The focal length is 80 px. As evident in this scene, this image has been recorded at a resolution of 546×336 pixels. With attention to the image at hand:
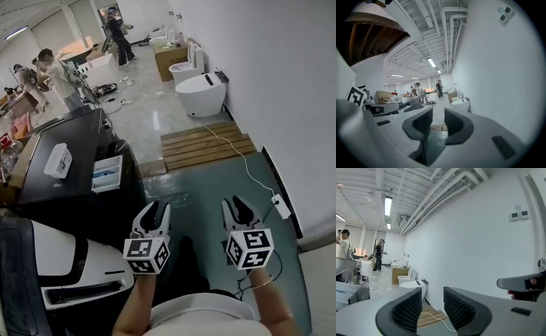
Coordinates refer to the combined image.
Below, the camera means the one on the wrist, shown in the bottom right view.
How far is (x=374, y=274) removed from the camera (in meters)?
2.73

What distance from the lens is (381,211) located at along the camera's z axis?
8.058 ft

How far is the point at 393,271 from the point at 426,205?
2397 mm

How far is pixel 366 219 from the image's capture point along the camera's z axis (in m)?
3.25

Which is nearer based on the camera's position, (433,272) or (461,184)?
(461,184)

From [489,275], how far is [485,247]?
34.1cm

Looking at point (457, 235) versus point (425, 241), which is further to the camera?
point (425, 241)

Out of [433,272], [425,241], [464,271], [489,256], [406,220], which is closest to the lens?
[489,256]

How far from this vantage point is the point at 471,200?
3.837 feet

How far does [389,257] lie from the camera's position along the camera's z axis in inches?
160.26

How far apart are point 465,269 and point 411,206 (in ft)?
8.64

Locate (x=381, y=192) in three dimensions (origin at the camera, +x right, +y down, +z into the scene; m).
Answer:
(-1.480, -1.508, 1.378)

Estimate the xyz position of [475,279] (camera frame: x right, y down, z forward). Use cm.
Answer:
(45.3, 36.0, 98.9)

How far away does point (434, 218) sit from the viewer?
2.17 m

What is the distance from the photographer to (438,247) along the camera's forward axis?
5.929ft

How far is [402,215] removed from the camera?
3035 mm

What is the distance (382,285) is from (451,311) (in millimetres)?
2940
